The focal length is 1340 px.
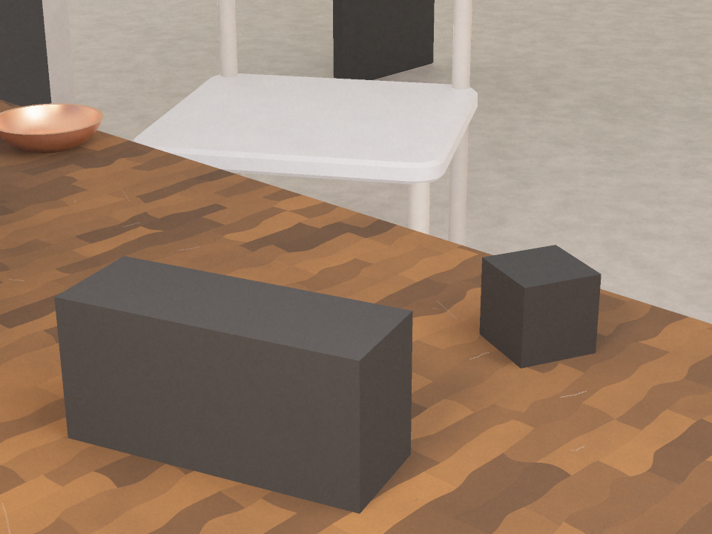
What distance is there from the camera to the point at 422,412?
0.57 meters

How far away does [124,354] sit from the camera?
526 millimetres

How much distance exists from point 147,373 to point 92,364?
27 mm

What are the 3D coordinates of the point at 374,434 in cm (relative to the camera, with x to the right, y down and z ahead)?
(0.7, 6.3, 50.3)

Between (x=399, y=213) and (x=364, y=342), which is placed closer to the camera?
(x=364, y=342)

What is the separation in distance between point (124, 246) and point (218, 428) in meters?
0.26

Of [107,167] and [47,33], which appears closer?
[107,167]

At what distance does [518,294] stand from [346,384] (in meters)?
0.14

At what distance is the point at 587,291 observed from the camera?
61.3cm

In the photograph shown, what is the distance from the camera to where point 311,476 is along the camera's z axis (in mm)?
506

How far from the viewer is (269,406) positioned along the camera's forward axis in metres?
0.50

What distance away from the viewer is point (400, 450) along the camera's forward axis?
0.53 metres

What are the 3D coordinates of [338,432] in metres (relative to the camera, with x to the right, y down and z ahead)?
(-0.006, 0.061, 0.493)

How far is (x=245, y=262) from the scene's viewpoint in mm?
732

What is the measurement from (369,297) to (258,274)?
67 millimetres

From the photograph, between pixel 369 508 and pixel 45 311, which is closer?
pixel 369 508

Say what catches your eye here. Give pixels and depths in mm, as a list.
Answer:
- block (539,305): 605 mm

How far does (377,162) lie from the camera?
1.77 meters
